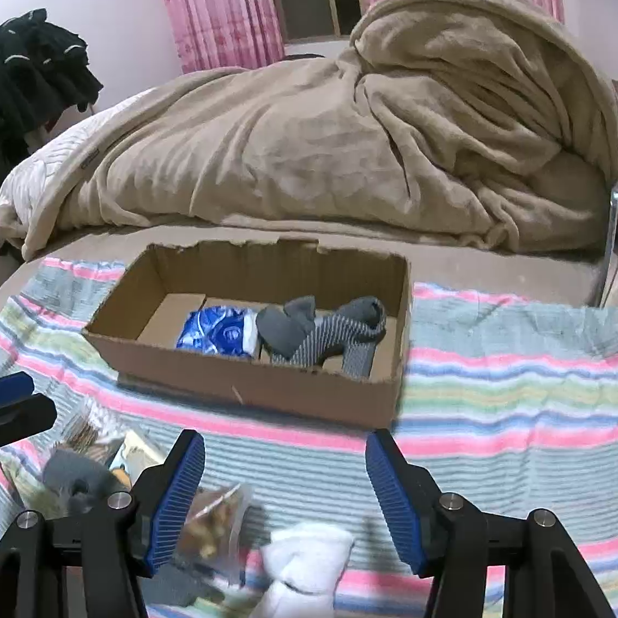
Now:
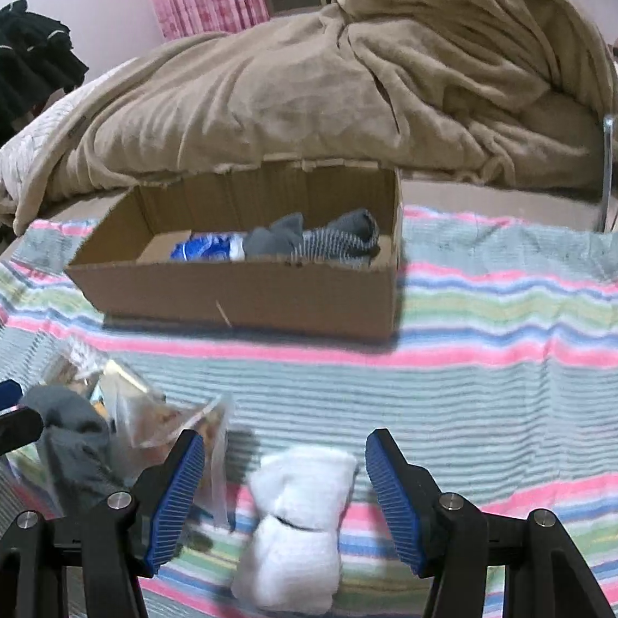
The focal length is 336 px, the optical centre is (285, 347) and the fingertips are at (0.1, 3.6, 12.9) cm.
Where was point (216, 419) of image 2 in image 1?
[235, 502]
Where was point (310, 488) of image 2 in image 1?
[314, 563]
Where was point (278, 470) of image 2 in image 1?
[287, 547]
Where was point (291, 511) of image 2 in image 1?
[297, 579]
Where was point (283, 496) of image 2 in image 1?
[290, 567]
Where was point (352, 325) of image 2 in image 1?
[356, 416]
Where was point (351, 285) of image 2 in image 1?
[358, 392]
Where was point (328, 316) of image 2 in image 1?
[335, 409]
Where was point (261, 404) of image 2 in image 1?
[271, 483]
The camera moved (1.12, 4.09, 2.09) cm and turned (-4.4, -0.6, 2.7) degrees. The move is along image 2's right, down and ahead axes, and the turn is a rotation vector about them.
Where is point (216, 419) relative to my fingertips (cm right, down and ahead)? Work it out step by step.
Match in image 1: (235, 502)
Lens distortion: too large to triangulate
Depth ≈ 16.2 cm
Right of the camera = (x − centre x) × depth ÷ focal length = (216 − 285) × 16.2 ÷ 336 = -3.3 cm
Down from the camera = (y − centre y) × depth ÷ focal length = (419 − 347) × 16.2 ÷ 336 = 3.5 cm
From the fingertips = (right, down, depth) − fingertips = (-3.3, 3.5, 16.2) − (0.1, 3.6, 12.9) = (-3.4, -0.1, 3.3) cm
Is that point where the fingertips would close? no
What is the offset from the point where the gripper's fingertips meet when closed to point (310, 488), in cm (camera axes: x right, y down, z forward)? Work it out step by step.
Match in image 1: (314, 563)
Lens distortion: too large to triangulate
Depth ≈ 14.7 cm
Right of the camera ≈ 1.2 cm
Down from the camera ≈ 6.6 cm
From the fingertips = (right, down, depth) − fingertips = (1.2, 6.6, 14.7) − (0.1, 3.6, 12.9) = (1.1, 3.0, 1.8) cm
Is that point where the fingertips would close? no
